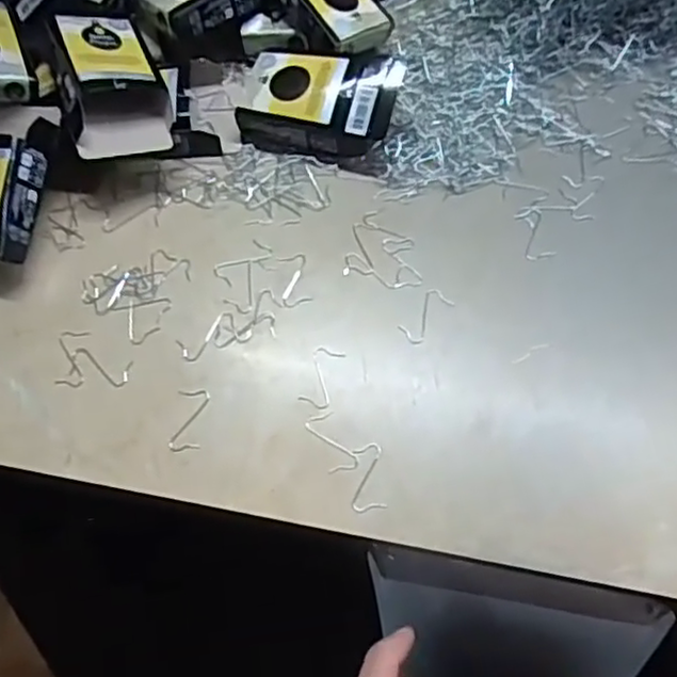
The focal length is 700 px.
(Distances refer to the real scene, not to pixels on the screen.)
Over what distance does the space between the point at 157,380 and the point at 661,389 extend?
27.3 centimetres

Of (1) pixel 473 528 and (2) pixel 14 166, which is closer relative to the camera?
(1) pixel 473 528

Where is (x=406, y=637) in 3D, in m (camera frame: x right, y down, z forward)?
(0.030, 0.133, 0.304)

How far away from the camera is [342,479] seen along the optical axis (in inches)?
13.94

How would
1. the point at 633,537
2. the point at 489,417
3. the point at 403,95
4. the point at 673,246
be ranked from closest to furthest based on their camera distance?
1. the point at 633,537
2. the point at 489,417
3. the point at 673,246
4. the point at 403,95

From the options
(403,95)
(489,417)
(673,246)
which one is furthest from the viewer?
(403,95)

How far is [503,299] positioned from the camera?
0.40m

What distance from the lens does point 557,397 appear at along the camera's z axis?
37.1 cm

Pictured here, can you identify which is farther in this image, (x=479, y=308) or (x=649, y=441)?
(x=479, y=308)

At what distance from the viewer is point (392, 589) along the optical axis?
1.169ft

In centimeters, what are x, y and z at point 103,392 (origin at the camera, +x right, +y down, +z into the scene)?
(-12.9, 3.0, 38.7)

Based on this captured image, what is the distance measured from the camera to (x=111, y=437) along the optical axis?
37.3cm

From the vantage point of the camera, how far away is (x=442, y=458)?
35.6 cm

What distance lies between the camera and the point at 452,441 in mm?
361

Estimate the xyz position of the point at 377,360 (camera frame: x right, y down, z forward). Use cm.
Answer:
(2.2, 1.3, 38.5)

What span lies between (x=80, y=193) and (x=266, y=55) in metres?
0.15

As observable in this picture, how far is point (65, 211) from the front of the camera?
44.5cm

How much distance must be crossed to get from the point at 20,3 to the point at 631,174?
1.268 ft

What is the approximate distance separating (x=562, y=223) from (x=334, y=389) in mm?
170

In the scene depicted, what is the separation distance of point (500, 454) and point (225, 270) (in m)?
0.19

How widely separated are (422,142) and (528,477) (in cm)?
22.2

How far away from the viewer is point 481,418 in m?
0.37
